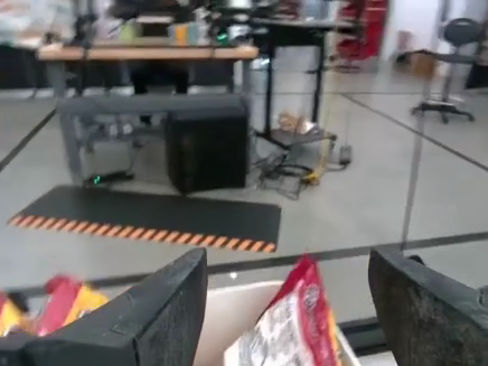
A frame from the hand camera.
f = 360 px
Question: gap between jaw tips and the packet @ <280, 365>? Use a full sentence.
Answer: The distance from the fingertips to the packet @ <280, 365> is 10.6 centimetres.

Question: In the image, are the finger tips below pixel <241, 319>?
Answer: No.

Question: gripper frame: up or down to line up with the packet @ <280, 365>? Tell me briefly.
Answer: Go down.

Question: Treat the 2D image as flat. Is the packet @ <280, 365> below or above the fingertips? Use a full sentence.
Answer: In the 2D image, the packet @ <280, 365> is below the fingertips.

